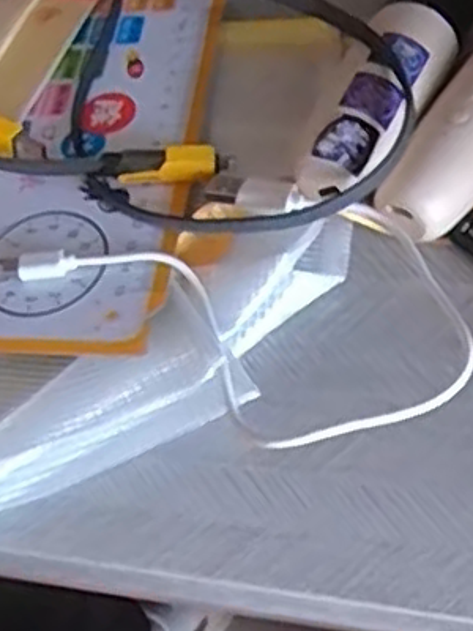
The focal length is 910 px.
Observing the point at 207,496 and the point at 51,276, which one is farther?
the point at 51,276

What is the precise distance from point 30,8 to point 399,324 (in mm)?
219

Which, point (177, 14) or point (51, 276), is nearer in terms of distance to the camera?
point (51, 276)

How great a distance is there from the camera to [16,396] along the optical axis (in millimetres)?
286

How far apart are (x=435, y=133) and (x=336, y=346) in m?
0.081

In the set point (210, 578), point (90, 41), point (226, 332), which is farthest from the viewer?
point (90, 41)

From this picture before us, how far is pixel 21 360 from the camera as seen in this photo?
292mm

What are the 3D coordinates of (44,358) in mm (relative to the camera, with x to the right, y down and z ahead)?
(-62, 14, 292)

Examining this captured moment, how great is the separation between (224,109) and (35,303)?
11.5 cm

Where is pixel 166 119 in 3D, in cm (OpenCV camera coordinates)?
(-2.8, -7.8, 35.4)

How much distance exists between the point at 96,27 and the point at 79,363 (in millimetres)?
169

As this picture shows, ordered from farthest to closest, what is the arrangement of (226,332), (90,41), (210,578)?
(90,41) → (226,332) → (210,578)

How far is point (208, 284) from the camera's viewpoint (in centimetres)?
30.8

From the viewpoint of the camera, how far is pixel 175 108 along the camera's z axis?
1.175ft

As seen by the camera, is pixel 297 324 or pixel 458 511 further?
pixel 297 324

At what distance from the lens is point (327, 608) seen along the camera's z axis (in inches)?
10.56

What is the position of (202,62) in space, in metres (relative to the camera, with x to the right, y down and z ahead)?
(-0.014, -0.106, 0.372)

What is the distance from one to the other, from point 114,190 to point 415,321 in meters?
0.118

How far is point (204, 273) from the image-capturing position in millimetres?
310

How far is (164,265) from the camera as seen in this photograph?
0.310 metres

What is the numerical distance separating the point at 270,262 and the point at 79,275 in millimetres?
67

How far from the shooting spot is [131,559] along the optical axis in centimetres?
27.5

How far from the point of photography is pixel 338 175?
303 millimetres
